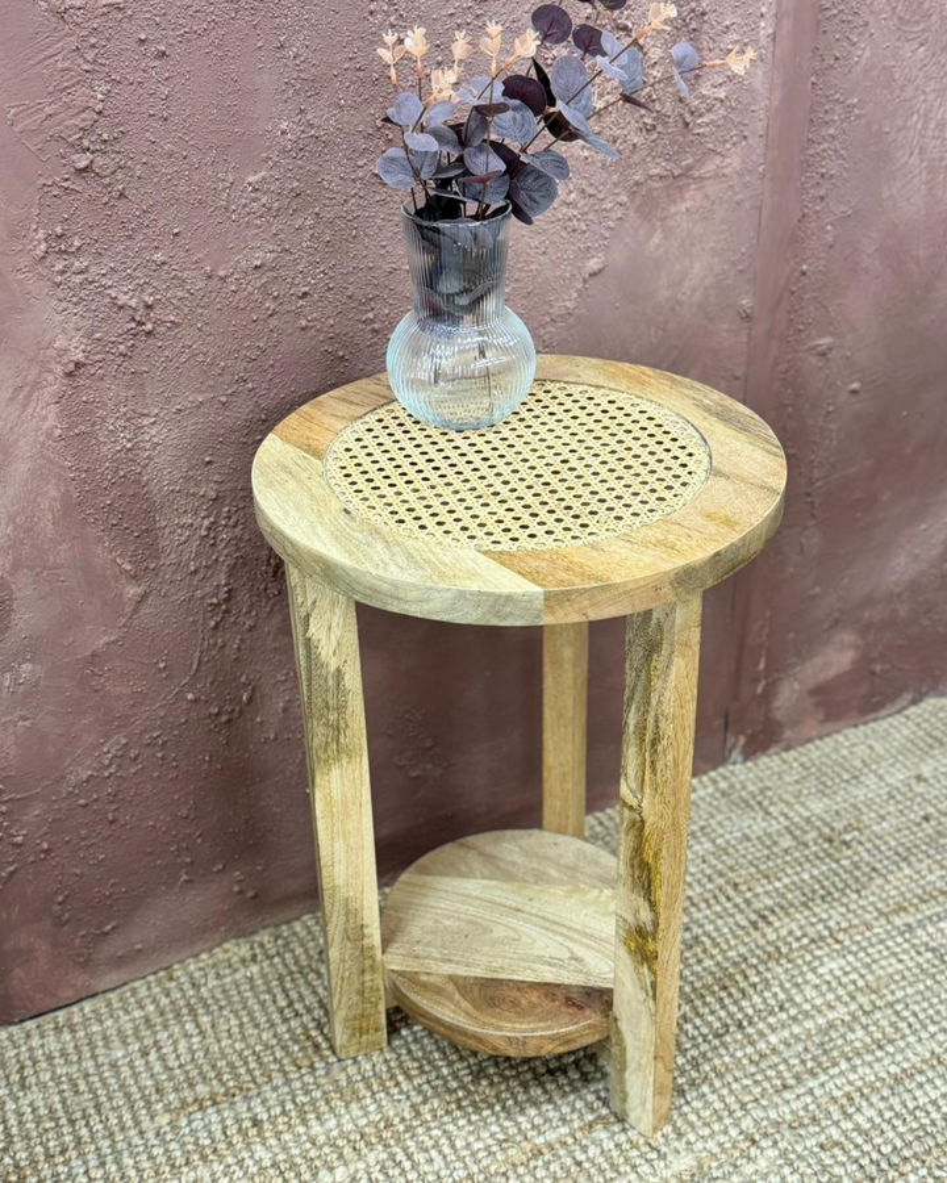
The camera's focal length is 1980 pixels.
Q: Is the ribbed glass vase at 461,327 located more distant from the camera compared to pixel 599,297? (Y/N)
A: N
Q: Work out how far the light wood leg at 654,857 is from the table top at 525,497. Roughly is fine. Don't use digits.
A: one foot
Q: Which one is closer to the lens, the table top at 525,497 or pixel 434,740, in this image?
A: the table top at 525,497
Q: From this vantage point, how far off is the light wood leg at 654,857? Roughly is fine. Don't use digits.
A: five feet
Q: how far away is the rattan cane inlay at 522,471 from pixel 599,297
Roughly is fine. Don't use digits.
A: one foot
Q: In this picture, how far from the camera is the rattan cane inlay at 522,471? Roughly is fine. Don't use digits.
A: five feet
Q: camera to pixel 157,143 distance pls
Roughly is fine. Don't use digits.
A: five feet
